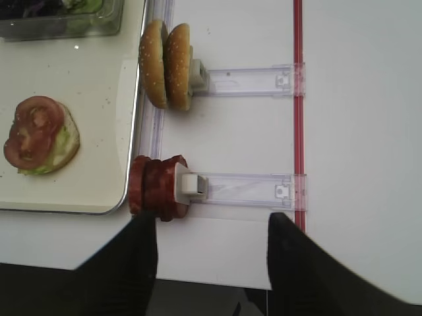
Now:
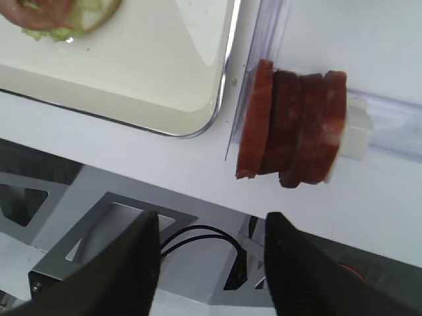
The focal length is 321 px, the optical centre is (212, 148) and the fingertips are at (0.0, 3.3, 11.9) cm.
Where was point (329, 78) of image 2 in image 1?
[172, 158]
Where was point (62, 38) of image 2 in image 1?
[40, 172]
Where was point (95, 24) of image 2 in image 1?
[60, 162]
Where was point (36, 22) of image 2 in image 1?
[27, 164]
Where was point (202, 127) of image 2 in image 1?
[118, 203]
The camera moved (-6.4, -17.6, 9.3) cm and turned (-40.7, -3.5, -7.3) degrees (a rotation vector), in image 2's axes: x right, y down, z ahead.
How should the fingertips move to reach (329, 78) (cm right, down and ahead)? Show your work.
In image 1: (172, 158)
Lens distortion: small
Without the rotation = (172, 158) rotated by (40.7, 3.5, 7.3) degrees = (201, -116)
Shift in y = -116 − 78 = -194 px
Pixels from centre = -116 − 148 = -264 px
Depth = (focal length × move down − pixels from centre × move ahead) ÷ shift = (321 × (-17.6) − (-264) × 9.3) ÷ (-194) = (-5649.6 − (-2455.2)) ÷ (-194) = -3194.4 ÷ (-194) = 16.5 cm
Right of the camera = (x − centre x) × depth ÷ focal length = (329 − 212) × 16.5 ÷ 321 = 6.0 cm
Down from the camera = (y − centre y) × depth ÷ focal length = (78 − 148) × 16.5 ÷ 321 = -3.6 cm
From the fingertips = (right, down, depth) − fingertips = (6.0, -3.6, 16.5) − (0.0, 3.3, 11.9) = (6.0, -6.9, 4.6) cm
Between the fingers? no
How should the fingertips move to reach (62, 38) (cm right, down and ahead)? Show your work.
In image 1: (40, 172)
Lens distortion: small
Without the rotation = (40, 172) rotated by (40.7, 3.5, 7.3) degrees = (39, -114)
Shift in y = -114 − 38 = -152 px
Pixels from centre = -114 − 148 = -262 px
Depth = (focal length × move down − pixels from centre × move ahead) ÷ shift = (321 × (-17.6) − (-262) × 9.3) ÷ (-152) = (-5649.6 − (-2436.6)) ÷ (-152) = -3213 ÷ (-152) = 21.1 cm
Right of the camera = (x − centre x) × depth ÷ focal length = (62 − 212) × 21.1 ÷ 321 = -9.9 cm
Down from the camera = (y − centre y) × depth ÷ focal length = (38 − 148) × 21.1 ÷ 321 = -7.2 cm
From the fingertips = (right, down, depth) − fingertips = (-9.9, -7.2, 21.1) − (0.0, 3.3, 11.9) = (-9.9, -10.5, 9.2) cm
Between the fingers? no
